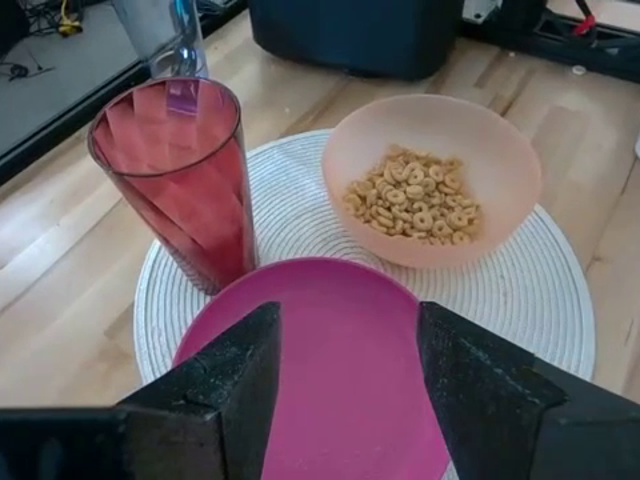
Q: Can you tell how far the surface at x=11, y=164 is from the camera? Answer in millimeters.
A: Around 452 millimeters.
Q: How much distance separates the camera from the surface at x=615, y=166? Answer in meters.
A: Roughly 0.424 meters from the viewpoint.
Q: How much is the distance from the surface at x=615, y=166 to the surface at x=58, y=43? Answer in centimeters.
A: They're about 259.5 centimeters apart.
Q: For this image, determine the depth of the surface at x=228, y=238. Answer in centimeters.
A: The surface at x=228, y=238 sits about 30.2 centimeters away.
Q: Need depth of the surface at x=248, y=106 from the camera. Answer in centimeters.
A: Depth: 50.8 centimeters.
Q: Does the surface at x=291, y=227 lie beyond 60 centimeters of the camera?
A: No.
